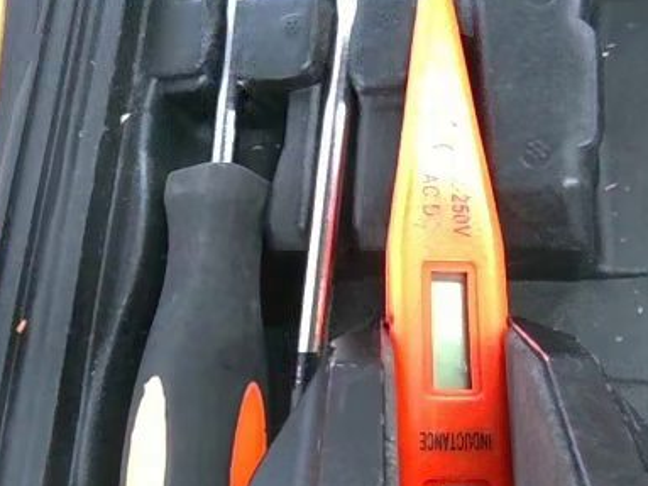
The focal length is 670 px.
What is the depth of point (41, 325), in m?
0.118
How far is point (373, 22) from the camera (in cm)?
11.9
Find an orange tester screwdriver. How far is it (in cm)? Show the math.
Location: (439, 307)
Opposite edges: (388, 297), (507, 292)
Size in the image = sqrt((507 - 388)^2 + (297 - 292)^2) = 119 px
Actual size: about 1.7 cm
Depth = focal length * actual size / size in the image = 670 * 1.7 / 119 = 9.6 cm
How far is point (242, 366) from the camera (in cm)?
11.2
